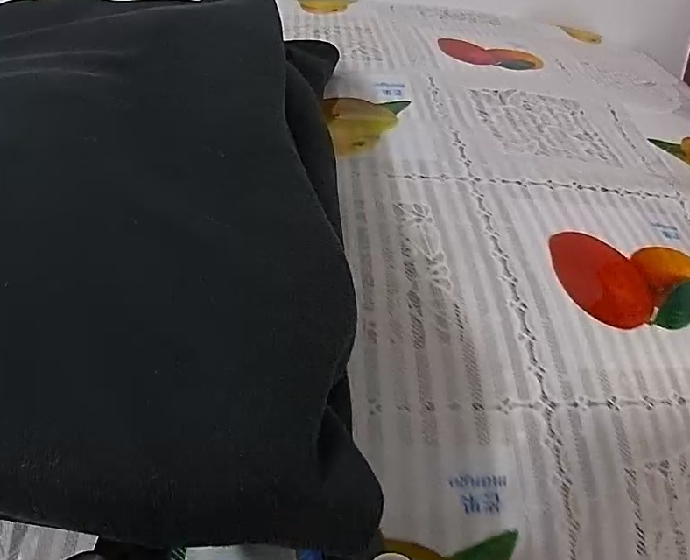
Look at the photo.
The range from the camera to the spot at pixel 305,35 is 0.382 m.
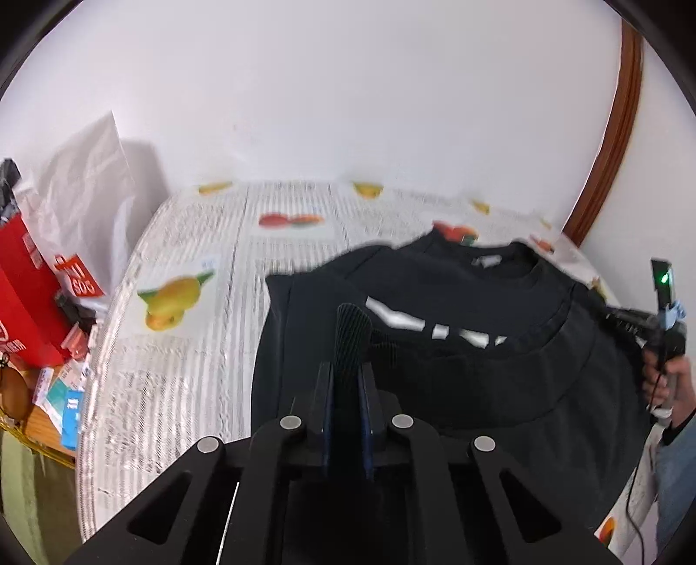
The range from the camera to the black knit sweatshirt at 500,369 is 0.200 m.
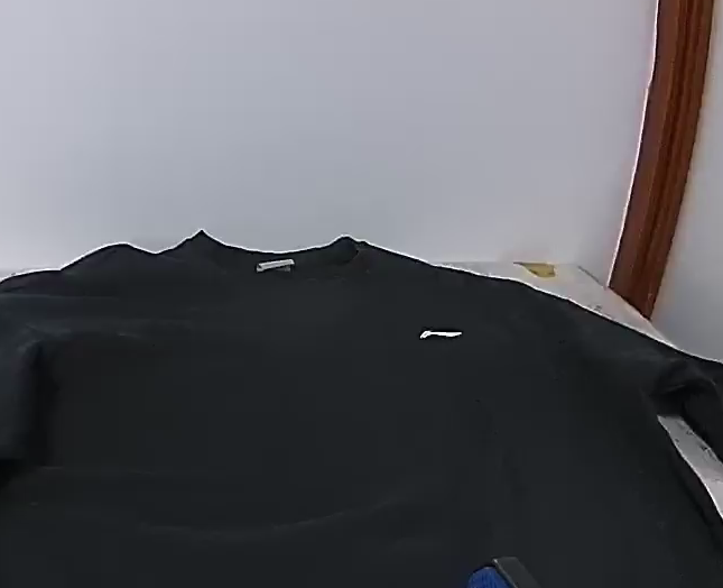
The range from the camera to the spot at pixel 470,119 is 0.803 m.
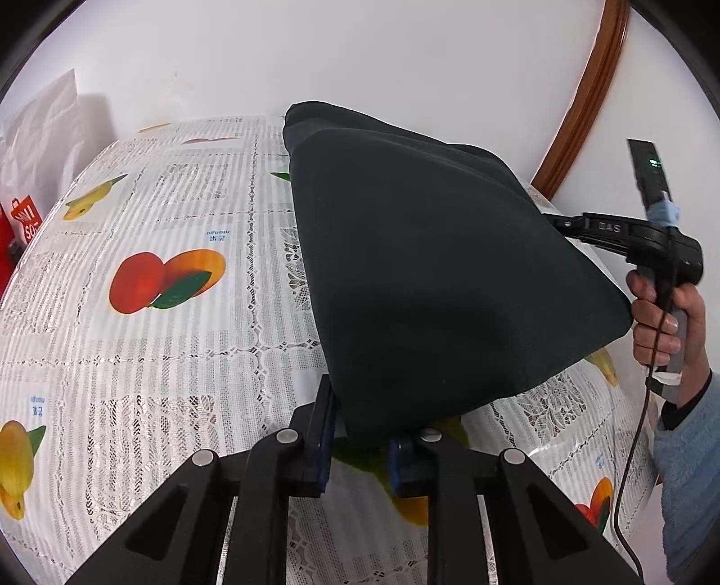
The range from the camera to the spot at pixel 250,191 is 0.217 m.
